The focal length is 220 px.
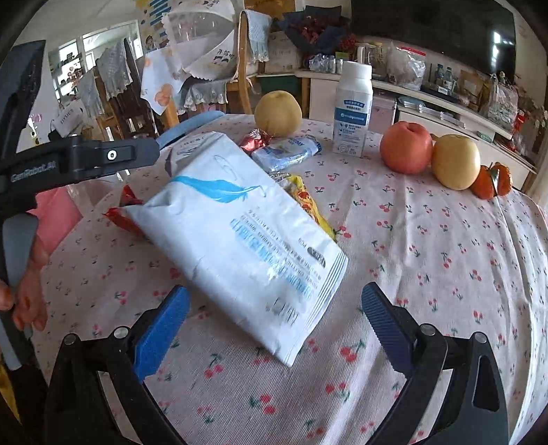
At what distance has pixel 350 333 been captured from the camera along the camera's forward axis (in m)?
0.125

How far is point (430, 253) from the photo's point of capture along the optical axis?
0.161m

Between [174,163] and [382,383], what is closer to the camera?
[382,383]

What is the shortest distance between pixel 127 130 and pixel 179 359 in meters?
1.742

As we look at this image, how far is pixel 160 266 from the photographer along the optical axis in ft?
0.573

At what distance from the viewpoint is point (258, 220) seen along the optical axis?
0.128 meters

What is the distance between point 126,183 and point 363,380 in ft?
1.278

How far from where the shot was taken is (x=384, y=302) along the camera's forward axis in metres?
0.084

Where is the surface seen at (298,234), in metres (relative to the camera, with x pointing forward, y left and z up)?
(0.142, -0.016, -0.008)

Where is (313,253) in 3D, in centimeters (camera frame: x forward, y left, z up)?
(14.6, -2.7, -2.2)

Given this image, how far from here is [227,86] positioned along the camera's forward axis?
115.1 centimetres

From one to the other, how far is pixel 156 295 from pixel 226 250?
97 millimetres

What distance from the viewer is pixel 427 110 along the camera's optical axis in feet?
2.915

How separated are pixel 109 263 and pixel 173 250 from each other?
6.08 inches

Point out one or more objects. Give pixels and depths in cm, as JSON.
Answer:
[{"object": "yellow wrapper", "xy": [310, 204], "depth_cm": 18.2}]

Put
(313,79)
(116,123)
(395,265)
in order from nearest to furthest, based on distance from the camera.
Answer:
(395,265) → (313,79) → (116,123)

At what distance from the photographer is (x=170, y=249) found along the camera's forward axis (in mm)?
99

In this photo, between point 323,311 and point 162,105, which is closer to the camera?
point 323,311
